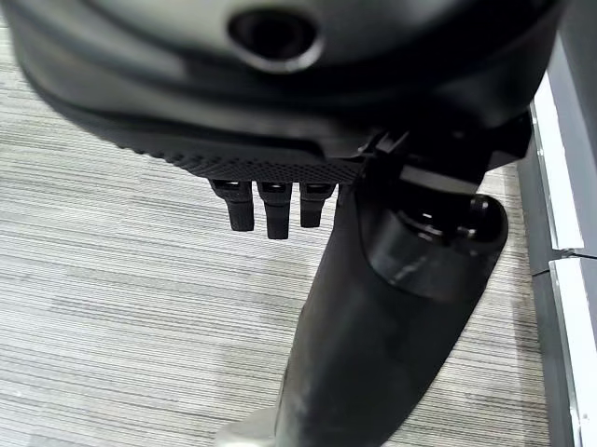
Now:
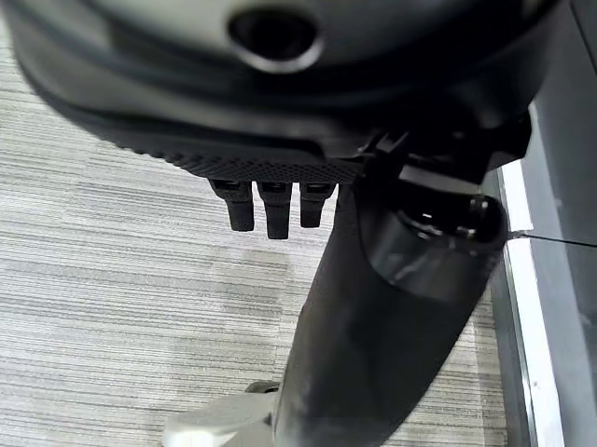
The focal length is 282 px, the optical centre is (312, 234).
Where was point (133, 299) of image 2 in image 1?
[177, 306]
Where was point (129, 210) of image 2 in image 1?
[176, 223]
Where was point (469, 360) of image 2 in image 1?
[511, 386]
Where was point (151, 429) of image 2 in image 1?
[189, 434]
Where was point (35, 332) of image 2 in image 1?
[89, 334]
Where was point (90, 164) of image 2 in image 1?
[144, 179]
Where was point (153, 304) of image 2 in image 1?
[195, 312]
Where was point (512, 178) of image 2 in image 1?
[559, 194]
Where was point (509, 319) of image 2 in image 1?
[556, 344]
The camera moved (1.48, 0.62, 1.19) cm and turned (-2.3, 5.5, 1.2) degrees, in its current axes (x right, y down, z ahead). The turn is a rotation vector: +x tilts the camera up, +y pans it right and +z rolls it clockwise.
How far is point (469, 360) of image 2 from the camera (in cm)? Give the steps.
Match in image 1: (511, 386)
Lens distortion: small
Corrected for the turn = (511, 386) rotated by (2.3, -5.5, -1.2) degrees = (472, 360)
Parallax in x = 472 − 469 = 3 px, too small to triangulate
Estimated depth ≈ 59.6 cm
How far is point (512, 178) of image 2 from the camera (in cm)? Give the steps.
Match in image 1: (559, 194)
Lens distortion: small
Corrected for the turn = (559, 194) rotated by (2.3, -5.5, -1.2) degrees = (515, 181)
Parallax in x = 515 − 512 = 3 px, too small to triangulate
Estimated depth ≈ 59.4 cm
